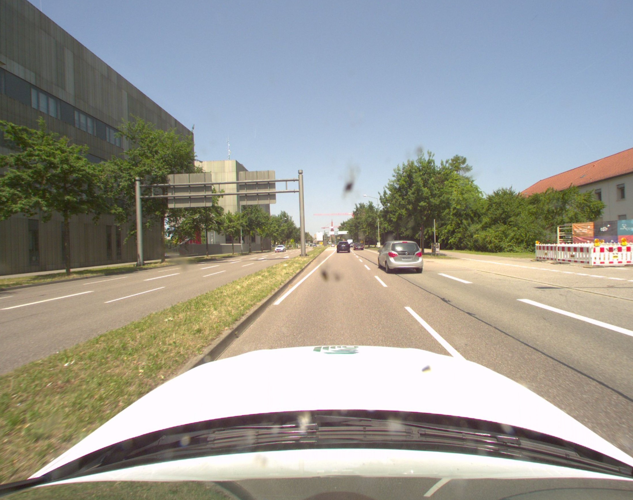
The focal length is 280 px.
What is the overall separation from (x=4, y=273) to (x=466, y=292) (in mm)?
30317

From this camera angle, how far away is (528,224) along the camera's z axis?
2603 cm

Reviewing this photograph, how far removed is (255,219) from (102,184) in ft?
119

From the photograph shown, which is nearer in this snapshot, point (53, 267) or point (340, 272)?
point (340, 272)

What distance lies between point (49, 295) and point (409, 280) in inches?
548

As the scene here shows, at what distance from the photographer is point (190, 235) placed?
33901 mm

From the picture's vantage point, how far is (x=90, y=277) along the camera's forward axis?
61.7 ft

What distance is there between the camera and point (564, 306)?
5.98 meters

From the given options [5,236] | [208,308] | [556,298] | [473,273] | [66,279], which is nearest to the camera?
[208,308]

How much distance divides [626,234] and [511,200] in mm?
10924

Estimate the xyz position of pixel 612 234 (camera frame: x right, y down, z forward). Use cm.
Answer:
(2228, -112, 1960)

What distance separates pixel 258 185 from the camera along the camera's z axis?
25.3 meters

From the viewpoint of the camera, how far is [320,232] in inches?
2787

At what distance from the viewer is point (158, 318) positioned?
5.14m

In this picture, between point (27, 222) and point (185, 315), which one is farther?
point (27, 222)

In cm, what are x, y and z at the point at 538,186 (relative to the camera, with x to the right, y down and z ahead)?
(4233, -1187, 5003)

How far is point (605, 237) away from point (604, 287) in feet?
58.4

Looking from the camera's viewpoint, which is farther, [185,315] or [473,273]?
[473,273]

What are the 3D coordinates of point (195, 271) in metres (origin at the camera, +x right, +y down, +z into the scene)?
(-7.86, 1.37, 18.83)

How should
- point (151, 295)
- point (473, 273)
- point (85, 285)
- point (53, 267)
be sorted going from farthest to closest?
point (53, 267), point (85, 285), point (473, 273), point (151, 295)

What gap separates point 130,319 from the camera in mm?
6140

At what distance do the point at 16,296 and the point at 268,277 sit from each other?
10.4 meters

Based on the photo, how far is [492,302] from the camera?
6.58 meters
